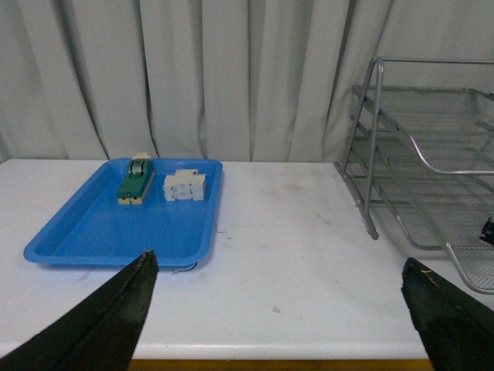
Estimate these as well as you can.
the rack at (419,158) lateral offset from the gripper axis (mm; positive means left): -211
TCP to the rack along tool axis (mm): 279
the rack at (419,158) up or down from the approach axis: down
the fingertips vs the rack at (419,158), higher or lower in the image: lower
